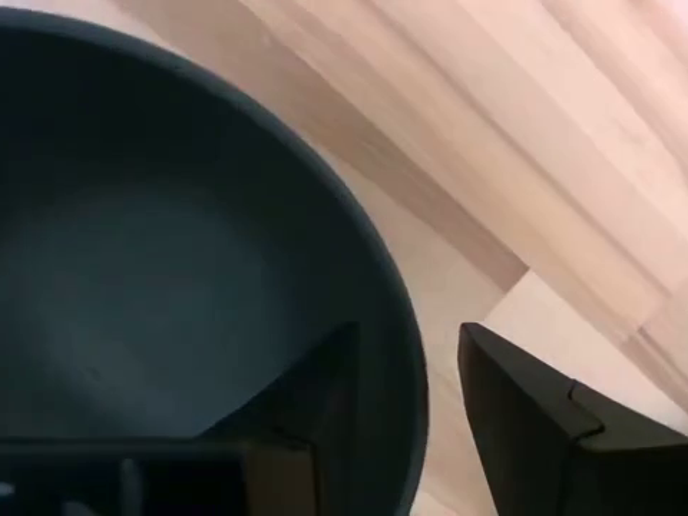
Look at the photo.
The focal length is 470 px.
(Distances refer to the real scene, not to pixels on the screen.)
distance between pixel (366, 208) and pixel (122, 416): 103 mm
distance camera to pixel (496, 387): 82 mm
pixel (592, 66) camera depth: 155 mm
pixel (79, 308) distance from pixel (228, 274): 45 mm
